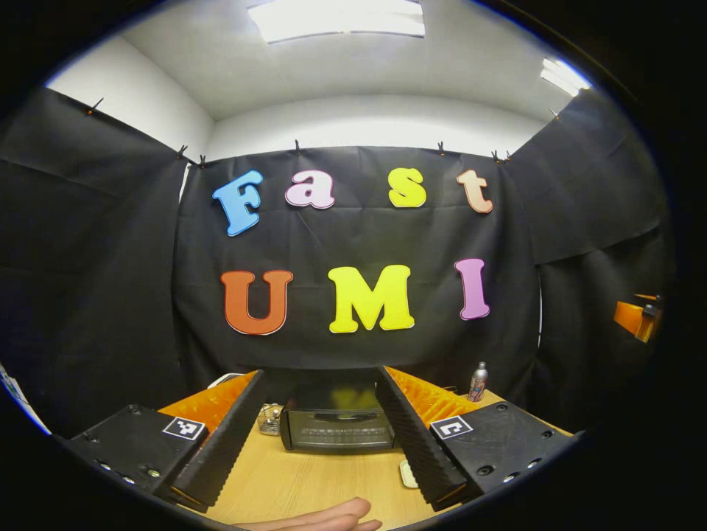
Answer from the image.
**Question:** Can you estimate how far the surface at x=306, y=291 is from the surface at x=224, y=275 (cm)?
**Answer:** ~37.1 centimeters

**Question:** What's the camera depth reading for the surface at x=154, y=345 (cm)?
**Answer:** ~64.1 centimeters

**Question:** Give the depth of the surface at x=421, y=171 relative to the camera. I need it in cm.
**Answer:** ~106.6 centimeters

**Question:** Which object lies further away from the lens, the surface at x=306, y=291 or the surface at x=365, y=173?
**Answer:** The surface at x=365, y=173

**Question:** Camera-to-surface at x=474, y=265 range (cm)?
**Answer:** ~92.1 centimeters

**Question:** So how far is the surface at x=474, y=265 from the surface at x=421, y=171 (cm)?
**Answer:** ~57.5 centimeters

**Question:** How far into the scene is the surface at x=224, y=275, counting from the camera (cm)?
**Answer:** ~89.4 centimeters

